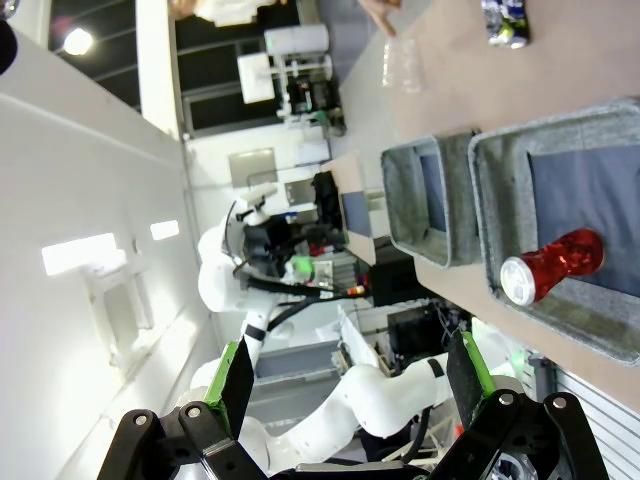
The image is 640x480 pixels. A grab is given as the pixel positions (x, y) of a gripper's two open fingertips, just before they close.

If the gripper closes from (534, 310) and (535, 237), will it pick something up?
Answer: Yes

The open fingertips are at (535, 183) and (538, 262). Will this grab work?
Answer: No

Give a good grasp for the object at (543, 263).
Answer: [[530, 241], [545, 308]]

